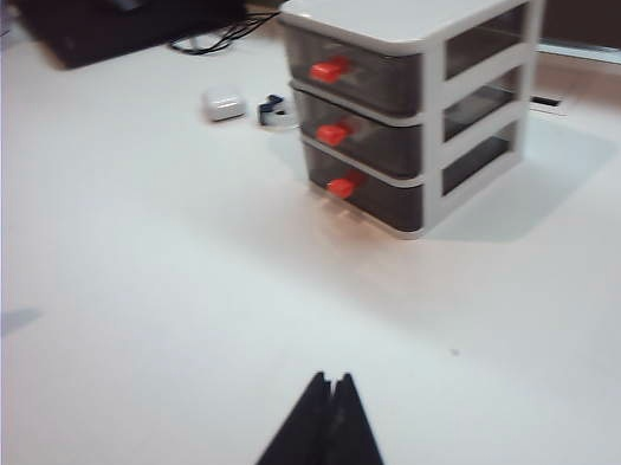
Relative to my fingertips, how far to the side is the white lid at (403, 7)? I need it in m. 0.015 m to the right
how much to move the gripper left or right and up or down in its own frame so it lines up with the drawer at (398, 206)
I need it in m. 0.013 m to the right, 0.135 m down
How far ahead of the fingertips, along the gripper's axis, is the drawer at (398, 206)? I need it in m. about 0.264 m
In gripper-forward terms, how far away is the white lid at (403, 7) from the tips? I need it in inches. about 12.6 in
